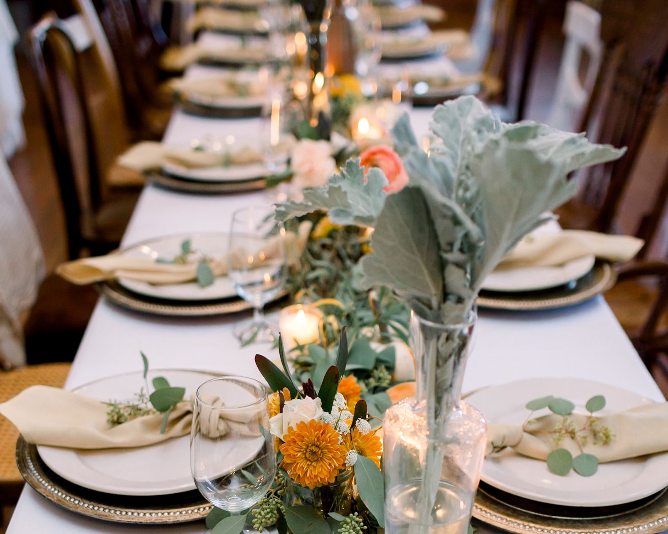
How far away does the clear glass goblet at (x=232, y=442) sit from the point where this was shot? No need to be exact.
4ft.
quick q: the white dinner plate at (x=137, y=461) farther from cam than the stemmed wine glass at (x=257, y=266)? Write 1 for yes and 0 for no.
0
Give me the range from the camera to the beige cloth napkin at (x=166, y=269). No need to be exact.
It's 6ft away.
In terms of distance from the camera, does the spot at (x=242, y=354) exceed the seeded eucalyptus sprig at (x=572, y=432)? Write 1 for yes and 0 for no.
1
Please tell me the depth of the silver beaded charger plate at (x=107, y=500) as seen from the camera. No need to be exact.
Roughly 4ft.
